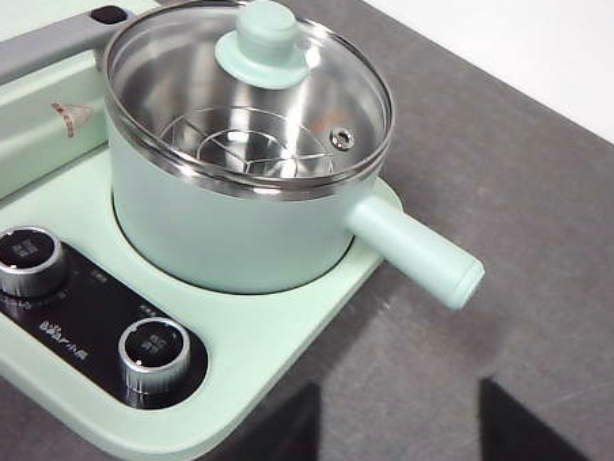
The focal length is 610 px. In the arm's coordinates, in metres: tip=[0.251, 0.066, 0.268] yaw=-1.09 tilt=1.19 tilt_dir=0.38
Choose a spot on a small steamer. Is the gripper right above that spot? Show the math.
Small steamer: pixel (232, 210)
Spot straight below the gripper: below the picture
Gap right in the picture ~ -0.058 m
Gap up in the picture ~ 0.167 m
Picture right, in the arm's axes = (cos(yaw), sin(yaw)) = (cos(-1.09), sin(-1.09)) = (0.462, -0.887)
Picture up, in the arm's axes = (-sin(yaw), cos(yaw)) = (0.887, 0.462)
Move = gap right * picture right + gap up * picture up = -0.058 * (0.462, -0.887) + 0.167 * (0.887, 0.462) = (0.121, 0.129) m
Target = tip + move = (0.251, 0.066) + (0.121, 0.129) = (0.372, 0.195) m
Distance to move = sqrt(0.121**2 + 0.129**2) = 0.177 m
Lined up (within 0.02 m)? 0.177 >= 0.02, so no
